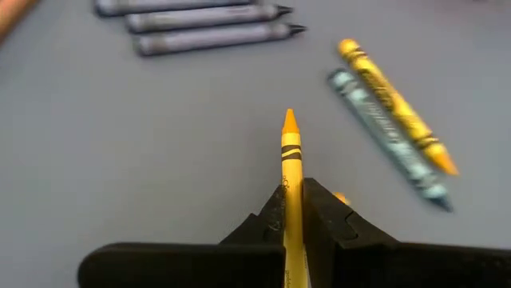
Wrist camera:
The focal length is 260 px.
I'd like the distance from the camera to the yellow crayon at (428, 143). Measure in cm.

13.3

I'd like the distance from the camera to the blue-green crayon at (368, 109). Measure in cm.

13.4

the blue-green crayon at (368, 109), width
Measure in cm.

1.2

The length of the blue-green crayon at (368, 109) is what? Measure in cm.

9.1

